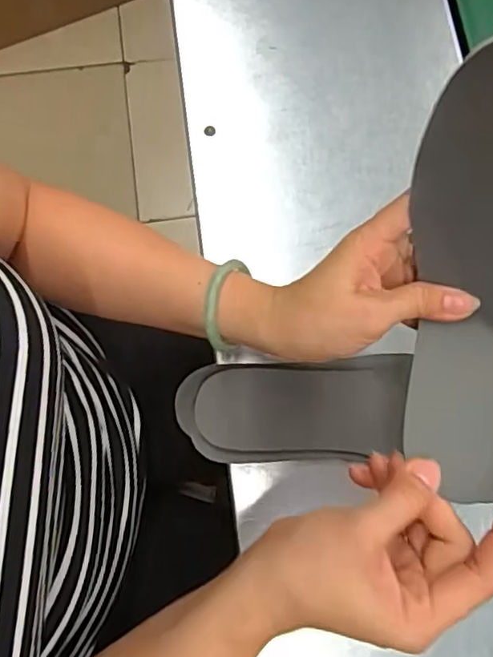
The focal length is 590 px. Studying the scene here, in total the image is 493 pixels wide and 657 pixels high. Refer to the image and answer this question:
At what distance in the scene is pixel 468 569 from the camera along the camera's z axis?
291mm

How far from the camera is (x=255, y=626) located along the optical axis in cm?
29.8

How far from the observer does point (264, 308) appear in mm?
355

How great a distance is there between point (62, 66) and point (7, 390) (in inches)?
49.27

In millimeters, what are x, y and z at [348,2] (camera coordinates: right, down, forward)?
(92, -298, 497)

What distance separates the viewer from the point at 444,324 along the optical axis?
34.0 centimetres

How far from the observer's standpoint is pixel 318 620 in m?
0.296

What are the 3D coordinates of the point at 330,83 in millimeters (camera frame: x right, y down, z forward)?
(73, -215, 486)

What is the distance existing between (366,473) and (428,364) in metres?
0.074

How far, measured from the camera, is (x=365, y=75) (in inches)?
19.20

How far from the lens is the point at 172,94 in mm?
1303

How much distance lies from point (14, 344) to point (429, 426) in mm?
236

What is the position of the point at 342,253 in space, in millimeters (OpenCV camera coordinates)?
(55, -45, 327)

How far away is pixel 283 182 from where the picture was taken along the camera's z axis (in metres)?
0.471

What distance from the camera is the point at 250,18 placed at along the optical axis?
49.2 centimetres
